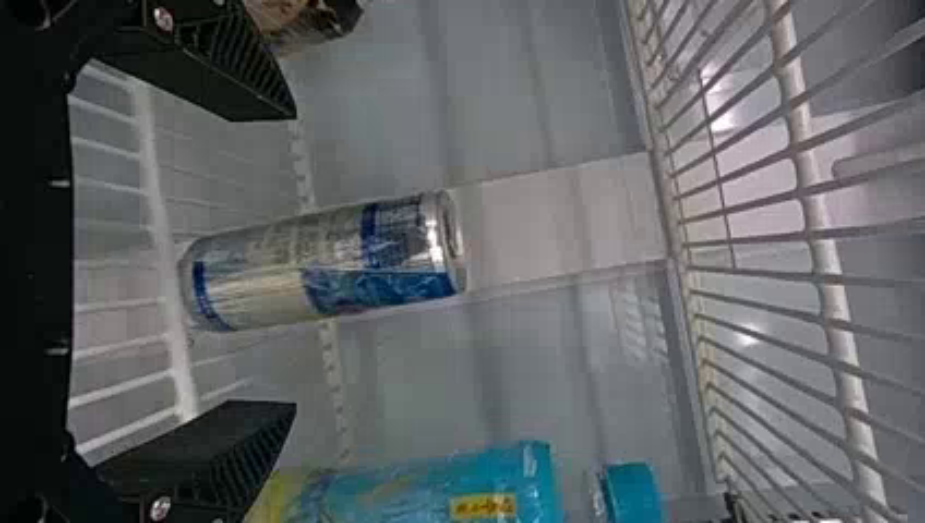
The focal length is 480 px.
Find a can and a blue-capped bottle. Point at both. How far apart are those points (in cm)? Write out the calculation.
Can: pixel (376, 260), depth ≈ 21.3 cm
Blue-capped bottle: pixel (437, 487), depth ≈ 21.8 cm
Gap across the image ≈ 10.8 cm
Depth gap = 21.8 − 21.3 = 0.5 cm
Straight-line distance = √(gap across the image² + depth gap²) = √(10.8² + 0.5²) = 10.8 cm
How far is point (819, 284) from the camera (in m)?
0.183
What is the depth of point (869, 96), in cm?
34.3
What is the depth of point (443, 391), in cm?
39.9
